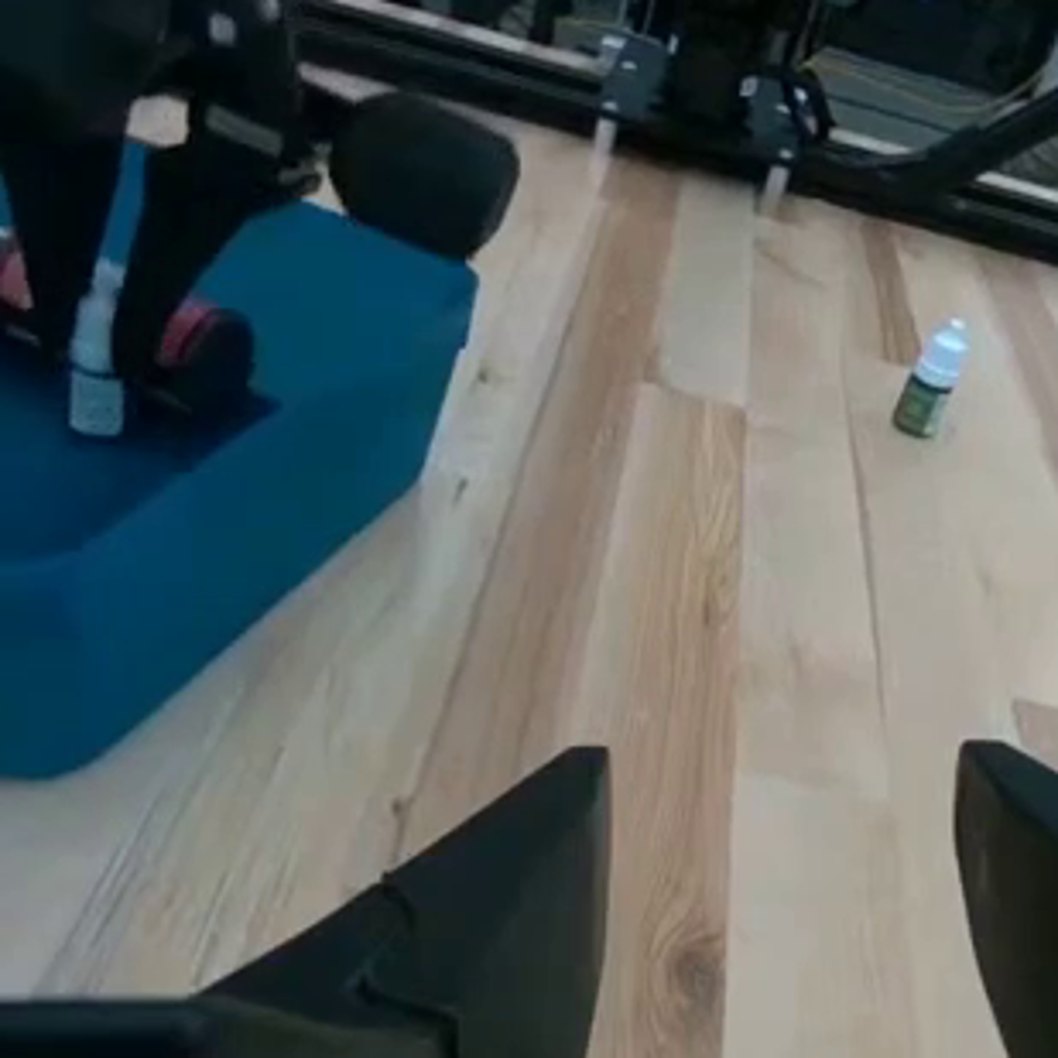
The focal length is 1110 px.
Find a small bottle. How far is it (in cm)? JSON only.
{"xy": [915, 419], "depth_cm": 46.9}
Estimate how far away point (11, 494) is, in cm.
30.4
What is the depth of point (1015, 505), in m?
0.446
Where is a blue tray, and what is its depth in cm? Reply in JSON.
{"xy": [11, 624], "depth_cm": 20.3}
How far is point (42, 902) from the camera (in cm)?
21.7
